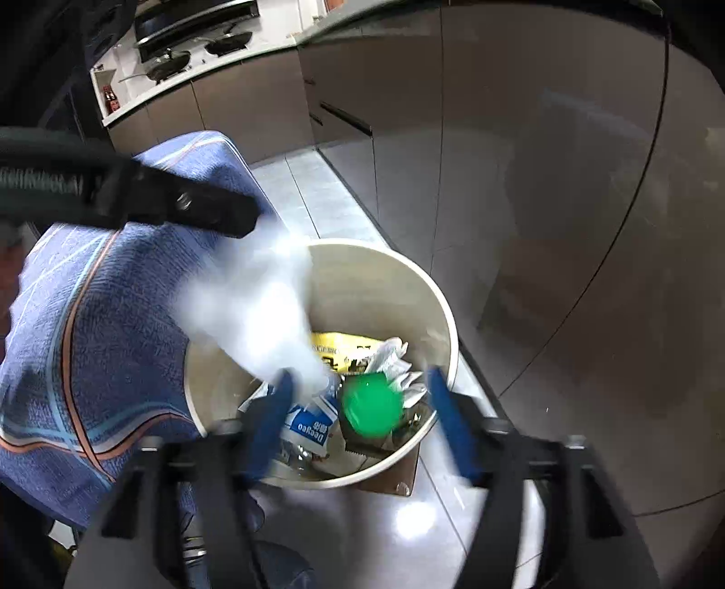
Tell me the distance from the viewpoint to the spot at (x=512, y=194). Give it in meters.
Answer:
0.311 m or so.
Let me know the depth of the spot at (x=548, y=428). Give it in meters.
Answer:
Estimated at 0.363 m.
How far is the spot at (x=328, y=125) from where the picture was taken in meters?
Answer:
The camera is 1.060 m from the spot at (x=328, y=125).
how far apart the spot at (x=317, y=311) and the spot at (x=448, y=153)
Give it in meters.
Answer:
It's about 0.342 m.
depth of the spot at (x=448, y=153)
Give it in meters.
Answer:
Approximately 0.409 m.
Assess if the spot at (x=558, y=483) is at a larger distance from the camera than the spot at (x=317, y=311).
Answer:
Nope
How much distance separates the camera from the spot at (x=335, y=173) in meters?
Answer:
1.291 m, roughly.
